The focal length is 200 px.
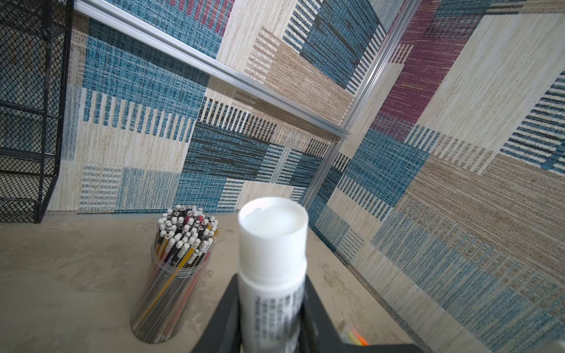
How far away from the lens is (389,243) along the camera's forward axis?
0.70 m

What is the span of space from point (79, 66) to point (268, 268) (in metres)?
0.48

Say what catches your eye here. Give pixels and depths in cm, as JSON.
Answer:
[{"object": "white glue stick", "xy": [272, 246], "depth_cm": 6.2}]

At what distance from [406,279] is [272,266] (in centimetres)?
75.6

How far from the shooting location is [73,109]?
347 millimetres

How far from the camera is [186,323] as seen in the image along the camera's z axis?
0.34 metres

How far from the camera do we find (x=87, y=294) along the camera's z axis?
0.995 ft

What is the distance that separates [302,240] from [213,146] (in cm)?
53.6

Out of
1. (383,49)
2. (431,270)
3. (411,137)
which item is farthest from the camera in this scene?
(383,49)

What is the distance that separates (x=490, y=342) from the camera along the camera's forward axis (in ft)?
1.72

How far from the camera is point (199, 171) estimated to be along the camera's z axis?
22.18 inches

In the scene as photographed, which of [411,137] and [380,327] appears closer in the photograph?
[380,327]

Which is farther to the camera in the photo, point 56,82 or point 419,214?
point 419,214

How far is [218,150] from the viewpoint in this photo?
56.9cm

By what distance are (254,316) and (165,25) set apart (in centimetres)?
48.1

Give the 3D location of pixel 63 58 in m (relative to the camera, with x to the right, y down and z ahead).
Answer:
(-0.333, -0.167, 0.280)

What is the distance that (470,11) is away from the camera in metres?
0.59

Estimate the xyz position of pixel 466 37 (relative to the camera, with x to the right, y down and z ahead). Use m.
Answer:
(0.524, -0.371, 0.597)
